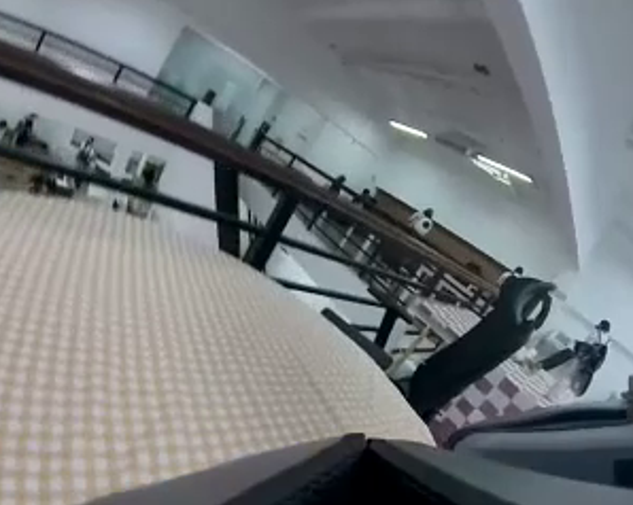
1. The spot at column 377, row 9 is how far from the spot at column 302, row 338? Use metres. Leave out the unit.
5.84
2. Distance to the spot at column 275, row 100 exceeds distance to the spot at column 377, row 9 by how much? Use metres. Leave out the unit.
3.05
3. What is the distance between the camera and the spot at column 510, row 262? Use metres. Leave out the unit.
5.66
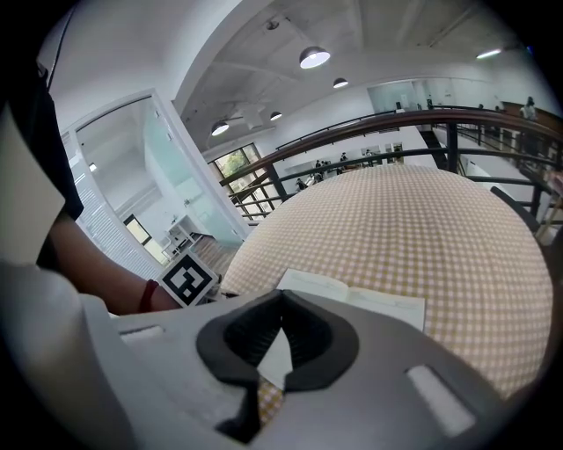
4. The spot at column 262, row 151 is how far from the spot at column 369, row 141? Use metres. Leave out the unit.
5.48
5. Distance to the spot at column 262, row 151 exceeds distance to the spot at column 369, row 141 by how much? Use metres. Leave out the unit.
1.77
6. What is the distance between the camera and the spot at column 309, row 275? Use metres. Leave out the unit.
0.31
